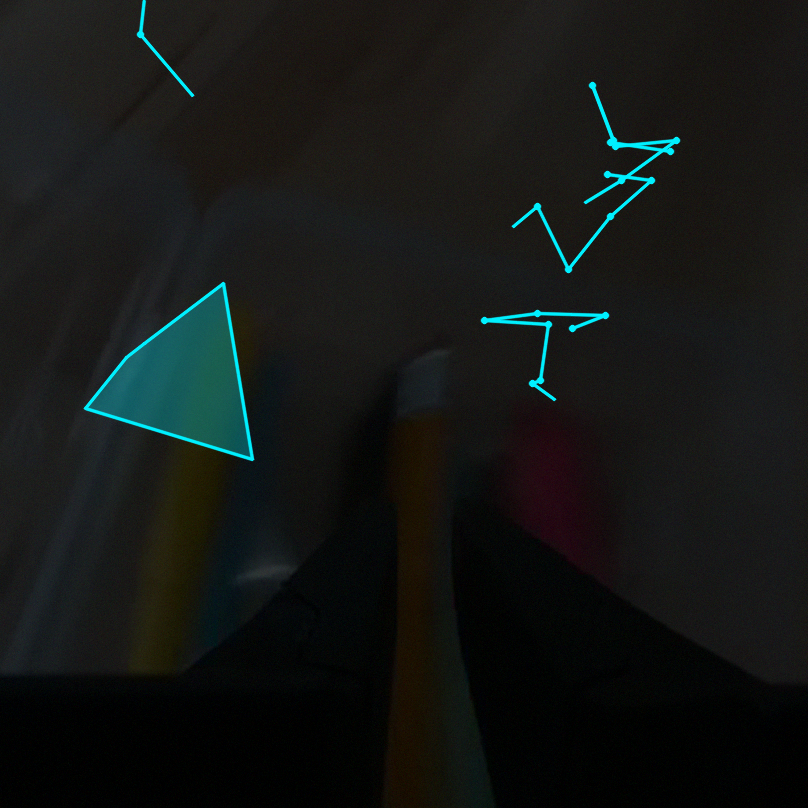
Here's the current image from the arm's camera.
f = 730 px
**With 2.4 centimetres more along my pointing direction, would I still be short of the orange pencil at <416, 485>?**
yes

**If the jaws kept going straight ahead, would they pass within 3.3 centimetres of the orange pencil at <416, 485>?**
yes

